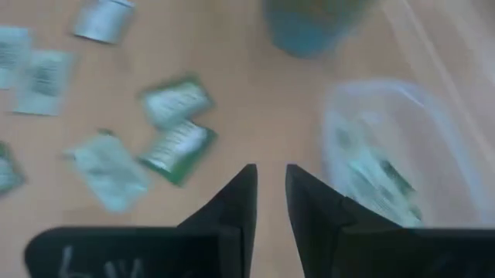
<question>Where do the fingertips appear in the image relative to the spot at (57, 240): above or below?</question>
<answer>above</answer>
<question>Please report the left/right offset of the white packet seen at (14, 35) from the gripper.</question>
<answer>21.5 centimetres to the left</answer>
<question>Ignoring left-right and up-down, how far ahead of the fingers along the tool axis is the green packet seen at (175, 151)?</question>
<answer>around 8.5 centimetres</answer>
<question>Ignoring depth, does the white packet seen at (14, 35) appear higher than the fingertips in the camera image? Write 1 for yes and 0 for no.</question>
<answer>1</answer>
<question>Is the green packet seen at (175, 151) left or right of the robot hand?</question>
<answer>left</answer>
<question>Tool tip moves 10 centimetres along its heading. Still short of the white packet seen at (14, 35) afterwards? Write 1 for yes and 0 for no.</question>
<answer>1</answer>
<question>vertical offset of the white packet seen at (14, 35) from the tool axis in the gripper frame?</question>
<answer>6.4 centimetres up</answer>
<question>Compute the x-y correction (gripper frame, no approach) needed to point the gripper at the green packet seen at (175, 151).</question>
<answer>6.7 centimetres to the left, 2.3 centimetres down</answer>
